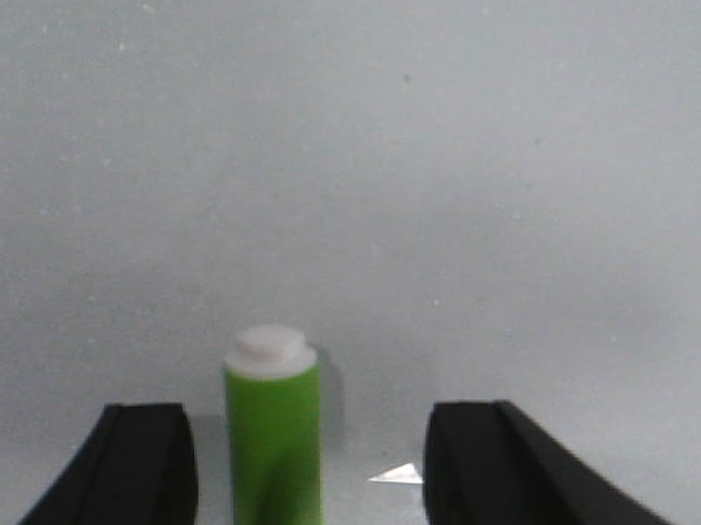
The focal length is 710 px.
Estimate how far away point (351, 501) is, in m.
0.13
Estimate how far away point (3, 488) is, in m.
0.13
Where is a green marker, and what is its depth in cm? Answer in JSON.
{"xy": [273, 370], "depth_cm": 11.8}
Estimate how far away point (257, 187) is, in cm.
12.3
